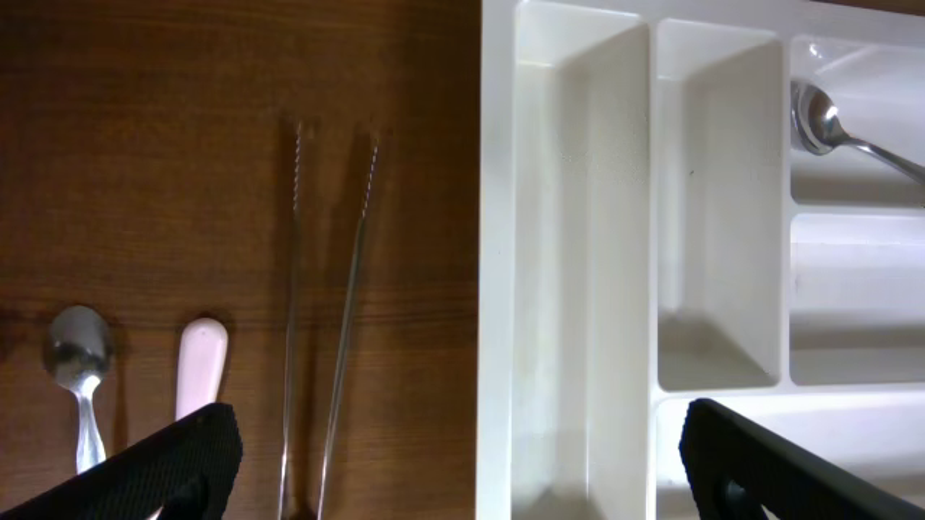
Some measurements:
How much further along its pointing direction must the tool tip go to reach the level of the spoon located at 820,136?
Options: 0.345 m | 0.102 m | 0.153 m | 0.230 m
0.230 m

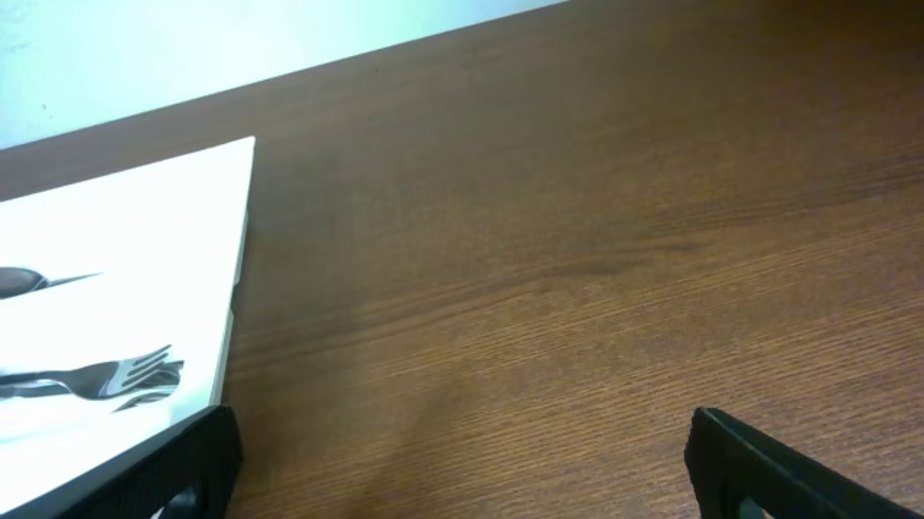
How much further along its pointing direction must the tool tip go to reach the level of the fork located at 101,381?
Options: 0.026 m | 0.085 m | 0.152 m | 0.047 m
0.152 m

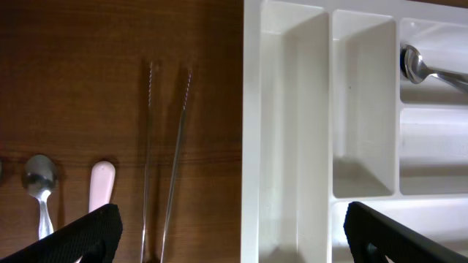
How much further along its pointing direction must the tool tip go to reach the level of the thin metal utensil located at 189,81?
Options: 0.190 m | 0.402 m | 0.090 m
0.190 m

